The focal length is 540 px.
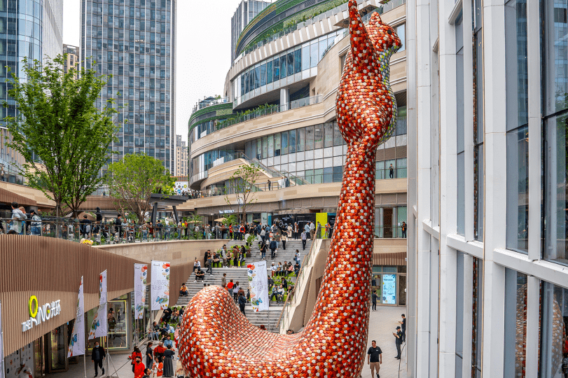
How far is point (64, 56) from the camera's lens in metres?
25.4

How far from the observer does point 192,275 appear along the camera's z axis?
28980 mm

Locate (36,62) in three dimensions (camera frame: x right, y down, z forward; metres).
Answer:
(-10.27, -5.25, 22.36)

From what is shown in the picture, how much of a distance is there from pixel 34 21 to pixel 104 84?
169 feet

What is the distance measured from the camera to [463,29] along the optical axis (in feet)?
30.4

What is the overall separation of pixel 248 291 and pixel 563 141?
2246cm

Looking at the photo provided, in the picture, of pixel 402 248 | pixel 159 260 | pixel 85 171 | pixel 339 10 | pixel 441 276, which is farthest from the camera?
pixel 339 10

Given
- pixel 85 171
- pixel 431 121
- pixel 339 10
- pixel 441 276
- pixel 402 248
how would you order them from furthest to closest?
pixel 339 10
pixel 402 248
pixel 85 171
pixel 431 121
pixel 441 276

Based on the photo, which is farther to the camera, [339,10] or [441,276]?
[339,10]

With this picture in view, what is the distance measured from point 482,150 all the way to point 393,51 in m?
6.72

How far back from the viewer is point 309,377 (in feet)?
40.0

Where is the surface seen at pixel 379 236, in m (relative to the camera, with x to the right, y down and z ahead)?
(6.41, 3.23, 36.05)

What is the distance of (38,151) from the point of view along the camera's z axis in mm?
20866

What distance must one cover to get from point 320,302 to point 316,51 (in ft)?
121

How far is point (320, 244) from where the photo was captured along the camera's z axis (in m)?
28.2

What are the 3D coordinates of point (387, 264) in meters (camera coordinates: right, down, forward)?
(6.65, 4.88, 34.35)

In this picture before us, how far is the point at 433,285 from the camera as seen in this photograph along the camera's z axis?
13.2 m

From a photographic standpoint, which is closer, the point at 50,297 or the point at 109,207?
the point at 50,297

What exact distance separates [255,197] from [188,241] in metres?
18.0

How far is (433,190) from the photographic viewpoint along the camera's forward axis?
1339 centimetres

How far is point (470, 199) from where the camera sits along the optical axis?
9086mm

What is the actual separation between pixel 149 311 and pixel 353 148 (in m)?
15.4
